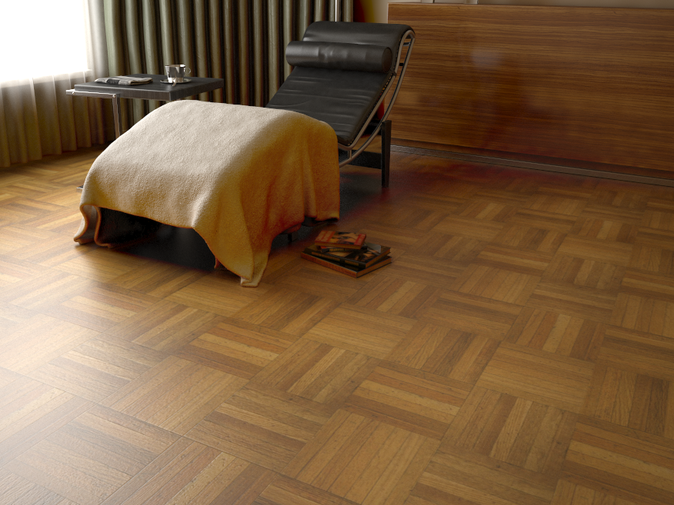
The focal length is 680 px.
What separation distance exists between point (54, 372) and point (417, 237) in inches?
58.5

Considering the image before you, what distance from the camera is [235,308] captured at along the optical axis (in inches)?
85.4

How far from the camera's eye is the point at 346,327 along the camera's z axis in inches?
81.1

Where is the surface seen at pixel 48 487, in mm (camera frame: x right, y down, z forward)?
(-579, 470, 1421)

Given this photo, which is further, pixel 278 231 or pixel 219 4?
pixel 219 4

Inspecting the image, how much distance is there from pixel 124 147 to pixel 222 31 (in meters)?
1.92

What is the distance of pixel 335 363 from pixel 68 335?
784mm

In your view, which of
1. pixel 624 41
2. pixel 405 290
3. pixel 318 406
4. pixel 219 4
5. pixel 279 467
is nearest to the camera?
pixel 279 467

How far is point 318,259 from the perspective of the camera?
98.5 inches

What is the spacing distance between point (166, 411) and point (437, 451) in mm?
642

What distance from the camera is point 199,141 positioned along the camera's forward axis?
246 centimetres

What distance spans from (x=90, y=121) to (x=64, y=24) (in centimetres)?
60

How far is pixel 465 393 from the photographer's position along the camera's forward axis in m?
1.74

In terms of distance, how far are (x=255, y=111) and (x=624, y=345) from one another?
1.53 m

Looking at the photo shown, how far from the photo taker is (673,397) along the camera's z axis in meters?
1.73

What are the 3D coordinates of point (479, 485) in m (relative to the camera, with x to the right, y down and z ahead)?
(0.29, 0.48, 1.43)

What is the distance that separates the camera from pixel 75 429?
5.24 feet

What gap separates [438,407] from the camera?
168 cm

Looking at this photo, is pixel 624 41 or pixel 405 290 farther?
pixel 624 41

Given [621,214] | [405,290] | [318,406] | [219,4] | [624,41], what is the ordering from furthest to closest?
[219,4]
[624,41]
[621,214]
[405,290]
[318,406]

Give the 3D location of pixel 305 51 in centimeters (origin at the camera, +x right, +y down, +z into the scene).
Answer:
(-16, -103, 342)

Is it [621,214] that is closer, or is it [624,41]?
[621,214]

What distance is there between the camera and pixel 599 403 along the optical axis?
1702mm
